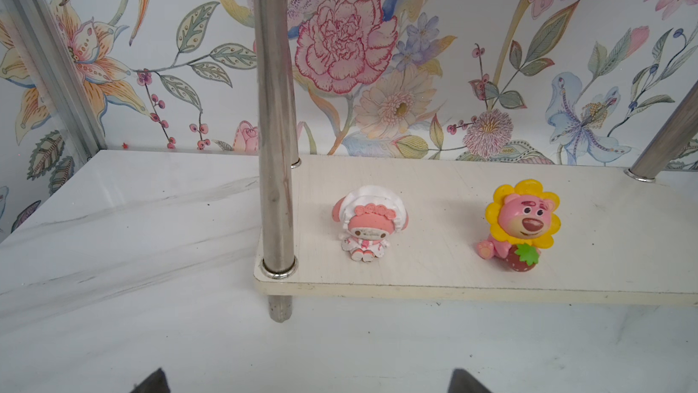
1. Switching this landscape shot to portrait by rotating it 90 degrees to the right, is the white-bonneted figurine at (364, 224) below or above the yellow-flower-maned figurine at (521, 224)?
above
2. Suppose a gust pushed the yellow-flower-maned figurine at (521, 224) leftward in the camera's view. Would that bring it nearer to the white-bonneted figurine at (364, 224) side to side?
yes
